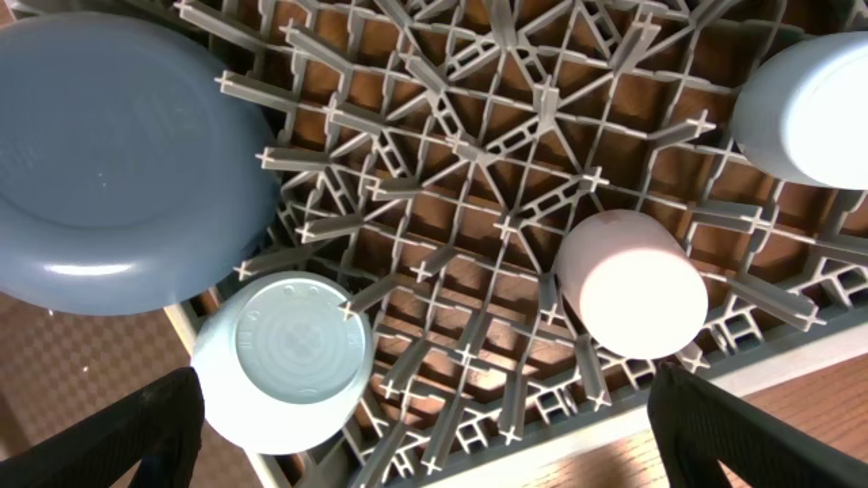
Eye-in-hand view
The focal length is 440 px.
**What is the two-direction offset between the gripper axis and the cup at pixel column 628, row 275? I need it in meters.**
Right by 0.093 meters / down by 0.030 meters

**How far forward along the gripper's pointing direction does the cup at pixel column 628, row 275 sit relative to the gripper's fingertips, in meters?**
0.111 meters

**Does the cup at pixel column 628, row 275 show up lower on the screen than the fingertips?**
No

